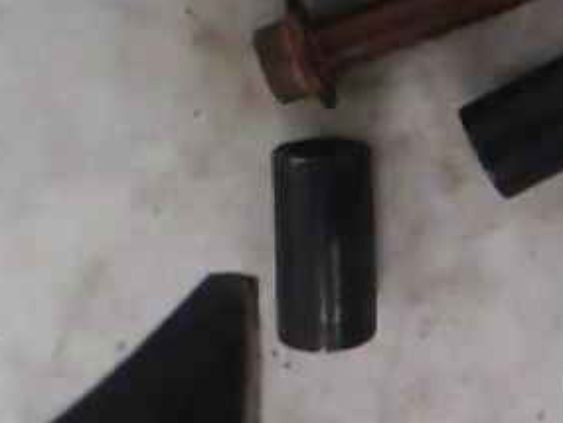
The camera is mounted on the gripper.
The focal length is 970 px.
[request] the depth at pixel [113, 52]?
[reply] ~18.2 cm
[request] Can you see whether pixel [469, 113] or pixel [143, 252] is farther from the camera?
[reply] Pixel [143, 252]
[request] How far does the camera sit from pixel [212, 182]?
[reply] ~18.5 cm
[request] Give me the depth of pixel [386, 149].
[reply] ~17.8 cm
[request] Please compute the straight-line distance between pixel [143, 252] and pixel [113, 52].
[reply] ~3.8 cm
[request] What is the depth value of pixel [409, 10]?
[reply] ~16.0 cm
